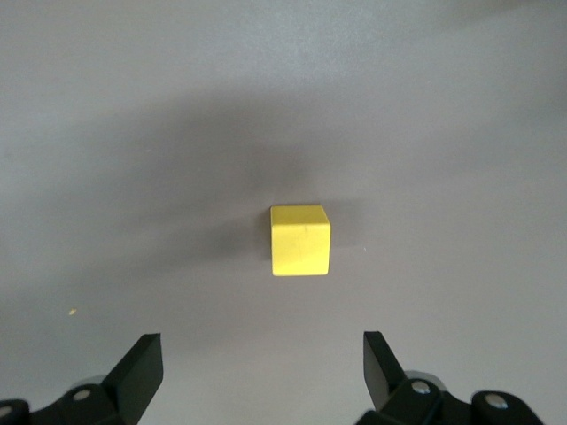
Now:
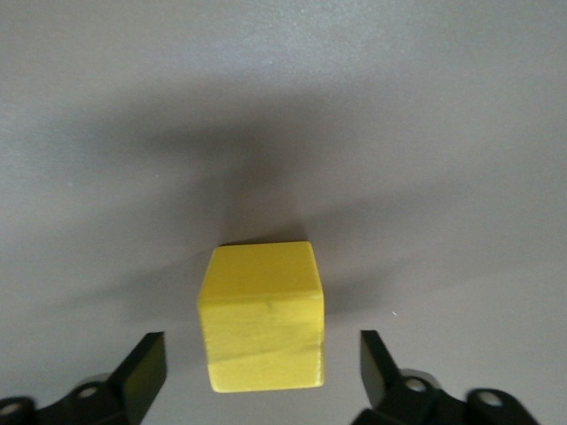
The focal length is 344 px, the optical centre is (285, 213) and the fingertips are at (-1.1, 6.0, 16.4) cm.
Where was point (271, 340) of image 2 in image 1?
[305, 247]
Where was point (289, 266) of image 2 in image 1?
[313, 214]
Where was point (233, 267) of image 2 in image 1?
[284, 214]
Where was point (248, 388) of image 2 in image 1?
[291, 273]
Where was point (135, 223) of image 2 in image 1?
[216, 190]
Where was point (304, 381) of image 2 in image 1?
[319, 270]
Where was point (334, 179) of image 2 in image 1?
[337, 174]
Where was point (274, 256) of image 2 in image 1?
[304, 210]
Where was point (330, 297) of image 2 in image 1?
[330, 238]
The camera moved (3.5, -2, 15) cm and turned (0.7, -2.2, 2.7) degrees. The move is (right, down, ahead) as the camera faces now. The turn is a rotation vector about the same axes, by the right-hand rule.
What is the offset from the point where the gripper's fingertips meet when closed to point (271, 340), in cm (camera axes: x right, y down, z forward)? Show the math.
Same point in image 1: (305, 247)
Lens distortion: small
Corrected for the turn = (305, 247) rotated by (-0.7, 2.2, -2.7) degrees = (320, 250)
Shift in y = 250 - 340 = -90 px
Pixels from centre = 250 - 213 = 37 px
Depth = (focal length × move down - pixels from centre × move ahead) / shift = (344 × (-2) - 37 × 15) / (-90) = (-688 - 555) / (-90) = -1243 / (-90) = 13.8 cm
Right of the camera = (x - centre x) × depth / focal length = (271 - 285) × 13.8 / 344 = -0.6 cm
Down from the camera = (y - centre y) × depth / focal length = (340 - 213) × 13.8 / 344 = 5.1 cm
Offset = (right, down, depth) - fingertips = (-0.6, 5.1, 13.8) - (-1.1, 6.0, 16.4) = (0.5, -0.9, -2.6) cm
Between the fingers? maybe
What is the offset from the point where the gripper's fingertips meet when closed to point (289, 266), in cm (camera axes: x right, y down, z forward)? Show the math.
Same point in image 1: (313, 214)
Lens distortion: small
Corrected for the turn = (313, 214) rotated by (-0.7, 2.2, -2.7) degrees = (326, 217)
Shift in y = 217 - 266 = -49 px
Pixels from centre = 217 - 213 = 4 px
Depth = (focal length × move down - pixels from centre × move ahead) / shift = (344 × (-2) - 4 × 15) / (-49) = (-688 - 60) / (-49) = -748 / (-49) = 15.3 cm
Right of the camera = (x - centre x) × depth / focal length = (289 - 285) × 15.3 / 344 = 0.2 cm
Down from the camera = (y - centre y) × depth / focal length = (266 - 213) × 15.3 / 344 = 2.4 cm
Offset = (right, down, depth) - fingertips = (0.2, 2.4, 15.3) - (-1.1, 6.0, 16.4) = (1.3, -3.6, -1.1) cm
Between the fingers? no
